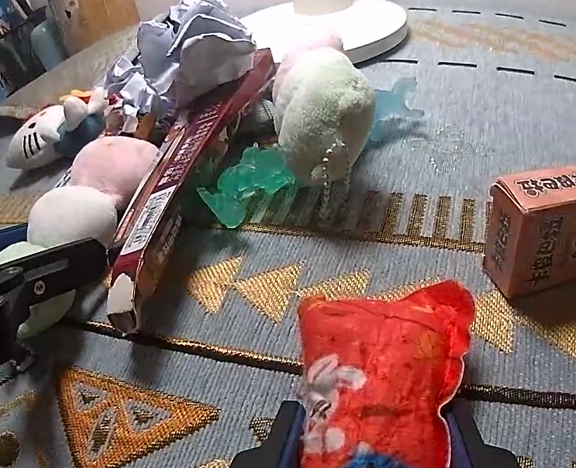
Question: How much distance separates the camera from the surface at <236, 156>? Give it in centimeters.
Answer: ~22.4 cm.

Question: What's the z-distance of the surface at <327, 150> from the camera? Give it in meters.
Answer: ~0.158 m.

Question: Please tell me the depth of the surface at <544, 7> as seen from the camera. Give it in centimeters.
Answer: ~31.9 cm.

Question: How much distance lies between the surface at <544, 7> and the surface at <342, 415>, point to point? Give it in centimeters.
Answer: ~40.8 cm.

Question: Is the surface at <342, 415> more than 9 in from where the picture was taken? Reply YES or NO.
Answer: NO.

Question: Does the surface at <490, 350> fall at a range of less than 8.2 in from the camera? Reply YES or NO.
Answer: YES.

